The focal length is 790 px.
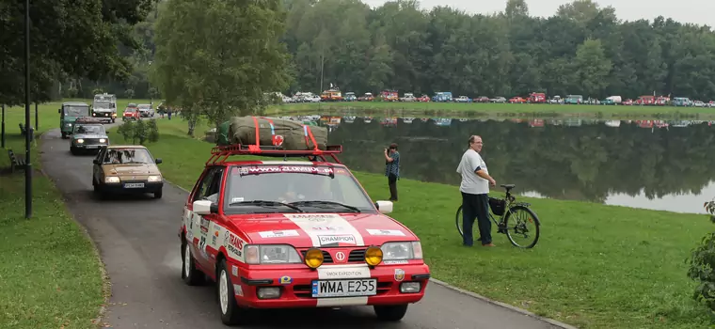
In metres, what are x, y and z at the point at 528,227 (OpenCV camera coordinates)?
(3.01, 1.12, 13.94)

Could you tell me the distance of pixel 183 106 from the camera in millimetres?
56500

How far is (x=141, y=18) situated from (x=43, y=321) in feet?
63.9

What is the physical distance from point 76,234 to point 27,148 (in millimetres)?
3534

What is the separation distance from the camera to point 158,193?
22.6 m

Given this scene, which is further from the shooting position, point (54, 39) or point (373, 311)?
point (54, 39)

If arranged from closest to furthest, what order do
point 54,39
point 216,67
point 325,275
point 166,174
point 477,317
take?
point 325,275
point 477,317
point 54,39
point 166,174
point 216,67

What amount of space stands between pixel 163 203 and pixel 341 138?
43.8 m

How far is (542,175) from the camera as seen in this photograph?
4450 centimetres

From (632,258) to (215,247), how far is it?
740cm

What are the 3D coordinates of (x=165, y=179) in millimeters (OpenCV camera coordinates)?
(-7050, 534, 28984)

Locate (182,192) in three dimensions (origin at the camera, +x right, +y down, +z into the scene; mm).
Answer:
(-5471, 870, 24797)

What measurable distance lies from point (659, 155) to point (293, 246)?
54662 mm

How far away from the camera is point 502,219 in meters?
14.3

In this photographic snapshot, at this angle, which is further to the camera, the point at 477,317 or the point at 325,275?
the point at 477,317

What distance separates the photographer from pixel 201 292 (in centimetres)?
1018

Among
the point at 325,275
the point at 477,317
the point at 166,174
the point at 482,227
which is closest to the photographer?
the point at 325,275

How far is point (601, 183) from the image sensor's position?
41688mm

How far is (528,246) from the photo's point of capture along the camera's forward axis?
13.9 m

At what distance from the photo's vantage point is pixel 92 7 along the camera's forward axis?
22438 mm

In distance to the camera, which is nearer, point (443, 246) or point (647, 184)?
point (443, 246)

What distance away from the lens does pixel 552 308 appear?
30.8ft

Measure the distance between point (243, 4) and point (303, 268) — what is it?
5043 cm
